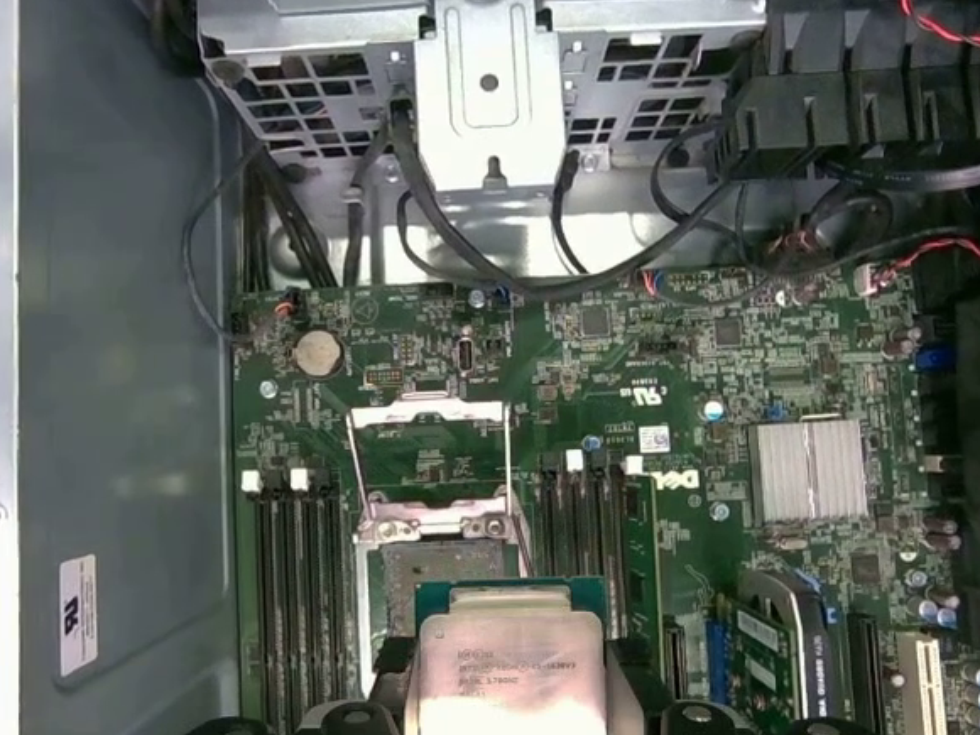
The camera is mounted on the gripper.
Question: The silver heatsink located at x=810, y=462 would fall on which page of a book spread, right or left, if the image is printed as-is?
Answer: right

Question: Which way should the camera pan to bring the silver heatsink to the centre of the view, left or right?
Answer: right

